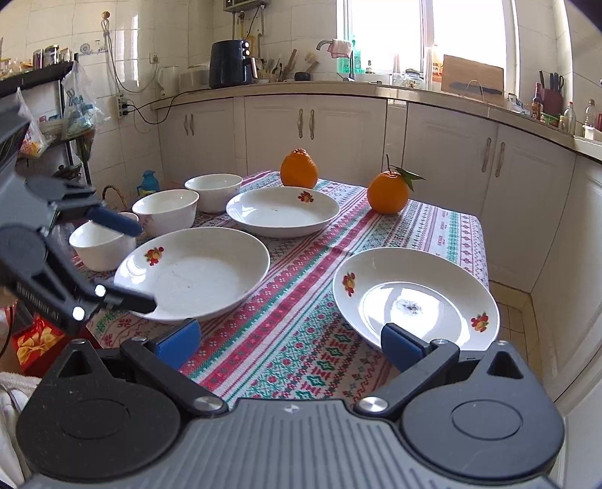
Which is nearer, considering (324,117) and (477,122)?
(477,122)

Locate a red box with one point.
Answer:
[30, 342]

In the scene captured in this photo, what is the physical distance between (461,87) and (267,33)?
1309 mm

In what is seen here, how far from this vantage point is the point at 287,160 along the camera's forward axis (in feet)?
1.842

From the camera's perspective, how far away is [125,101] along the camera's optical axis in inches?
54.73

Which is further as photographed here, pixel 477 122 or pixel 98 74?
pixel 98 74

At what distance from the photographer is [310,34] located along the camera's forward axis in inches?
53.39

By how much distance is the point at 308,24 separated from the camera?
132.4 cm

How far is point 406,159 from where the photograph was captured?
3.429 feet

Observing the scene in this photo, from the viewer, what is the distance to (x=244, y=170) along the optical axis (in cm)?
152.3

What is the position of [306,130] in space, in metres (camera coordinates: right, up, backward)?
(0.068, 0.602, -1.217)

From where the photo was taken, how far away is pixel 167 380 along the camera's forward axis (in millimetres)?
64

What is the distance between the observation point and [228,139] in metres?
1.476

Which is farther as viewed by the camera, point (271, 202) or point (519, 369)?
point (271, 202)

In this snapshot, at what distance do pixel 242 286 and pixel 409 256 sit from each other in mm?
205

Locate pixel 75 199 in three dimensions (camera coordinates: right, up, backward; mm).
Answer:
(-196, 53, -193)

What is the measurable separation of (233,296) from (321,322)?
0.096 metres

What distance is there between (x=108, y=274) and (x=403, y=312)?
1.229ft
